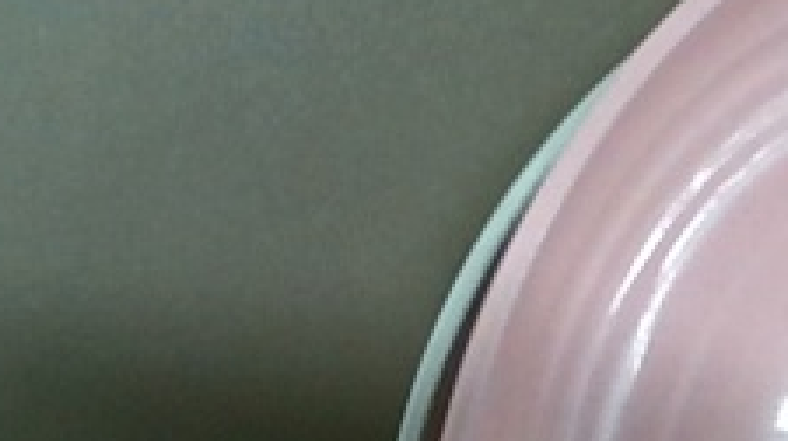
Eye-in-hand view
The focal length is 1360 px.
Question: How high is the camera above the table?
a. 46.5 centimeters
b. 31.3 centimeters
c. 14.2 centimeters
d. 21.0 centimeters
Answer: d. 21.0 centimeters

